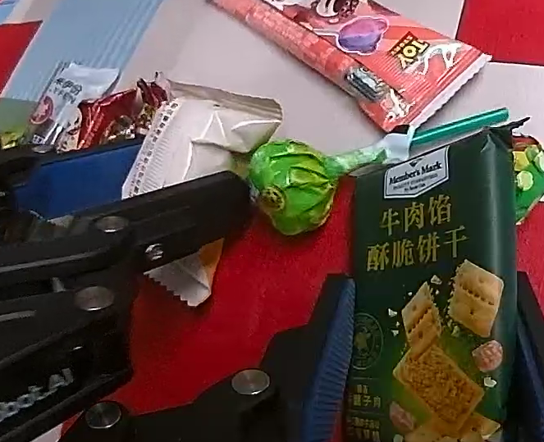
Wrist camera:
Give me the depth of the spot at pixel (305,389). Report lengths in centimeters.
8.2
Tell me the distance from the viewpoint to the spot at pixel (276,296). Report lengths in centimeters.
14.7
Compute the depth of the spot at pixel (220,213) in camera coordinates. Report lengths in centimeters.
13.9
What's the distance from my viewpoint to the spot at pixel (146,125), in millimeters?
175
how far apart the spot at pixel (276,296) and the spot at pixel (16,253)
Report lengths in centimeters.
7.6
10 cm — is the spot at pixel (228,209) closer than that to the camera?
No.
